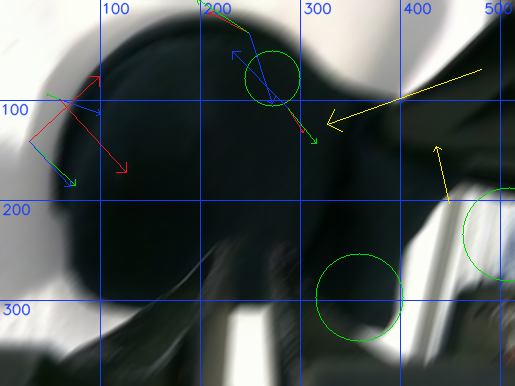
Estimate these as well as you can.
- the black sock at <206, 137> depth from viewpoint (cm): 15.5
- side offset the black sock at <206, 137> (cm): 1.3 left
